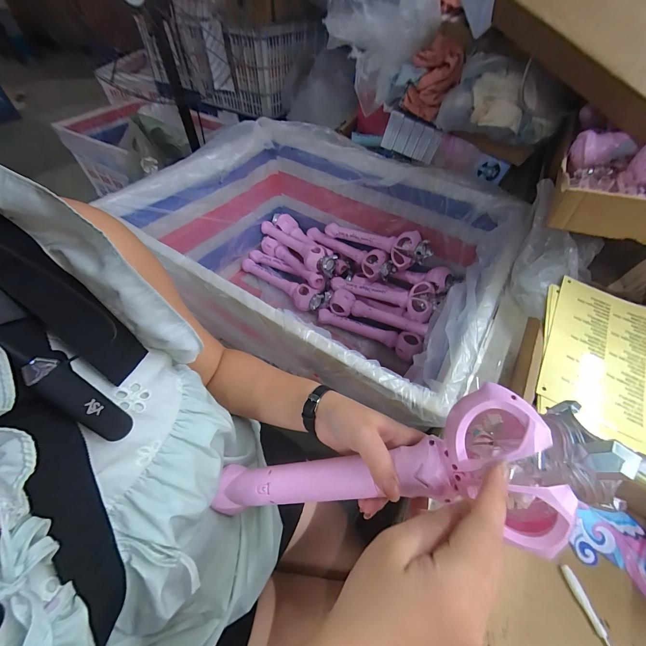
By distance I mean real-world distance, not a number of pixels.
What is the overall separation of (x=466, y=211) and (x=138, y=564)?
86.5 cm

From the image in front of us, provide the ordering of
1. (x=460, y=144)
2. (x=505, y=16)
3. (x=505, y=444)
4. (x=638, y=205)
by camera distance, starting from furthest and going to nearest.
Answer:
(x=460, y=144)
(x=505, y=16)
(x=638, y=205)
(x=505, y=444)

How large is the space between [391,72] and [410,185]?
0.833ft

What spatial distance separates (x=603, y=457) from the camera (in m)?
0.178

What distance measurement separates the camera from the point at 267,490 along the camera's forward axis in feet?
0.969

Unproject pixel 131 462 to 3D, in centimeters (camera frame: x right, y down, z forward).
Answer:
(-14.1, 10.2, 21.1)

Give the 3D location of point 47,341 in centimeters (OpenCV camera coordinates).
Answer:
(-16.3, 1.1, 16.9)

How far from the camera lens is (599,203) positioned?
37.1cm

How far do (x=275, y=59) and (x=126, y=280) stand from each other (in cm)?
177.1

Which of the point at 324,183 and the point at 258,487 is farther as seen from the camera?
the point at 324,183

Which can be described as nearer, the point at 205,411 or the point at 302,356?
the point at 205,411

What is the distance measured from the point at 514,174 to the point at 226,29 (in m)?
1.429

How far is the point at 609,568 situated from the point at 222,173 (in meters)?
1.008

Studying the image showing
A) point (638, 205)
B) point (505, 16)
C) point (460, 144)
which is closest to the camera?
point (638, 205)

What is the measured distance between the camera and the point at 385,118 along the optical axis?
0.778 m

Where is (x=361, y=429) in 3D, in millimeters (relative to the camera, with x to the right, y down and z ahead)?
(34, 95, 255)

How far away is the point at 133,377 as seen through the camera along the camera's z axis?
0.207 m

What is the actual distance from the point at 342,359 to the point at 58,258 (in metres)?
0.318

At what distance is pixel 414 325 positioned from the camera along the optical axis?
2.742 ft

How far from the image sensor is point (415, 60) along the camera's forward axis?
0.641 meters

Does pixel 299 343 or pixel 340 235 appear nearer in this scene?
pixel 299 343

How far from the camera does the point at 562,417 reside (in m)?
0.212

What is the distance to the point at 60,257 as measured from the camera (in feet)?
0.563
